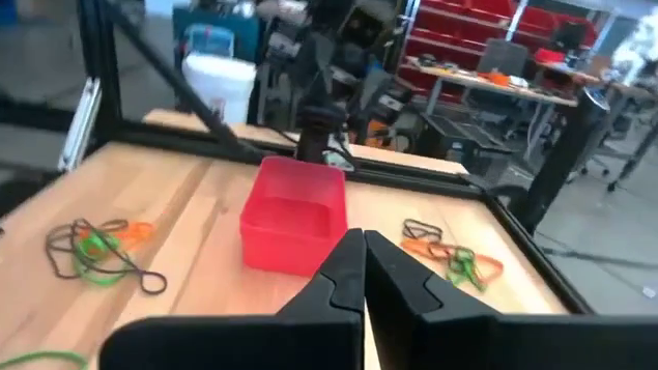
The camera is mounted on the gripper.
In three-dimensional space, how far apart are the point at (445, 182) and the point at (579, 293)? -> 0.3 m
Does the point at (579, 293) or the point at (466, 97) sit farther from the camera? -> the point at (466, 97)
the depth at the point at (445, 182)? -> 0.7 m
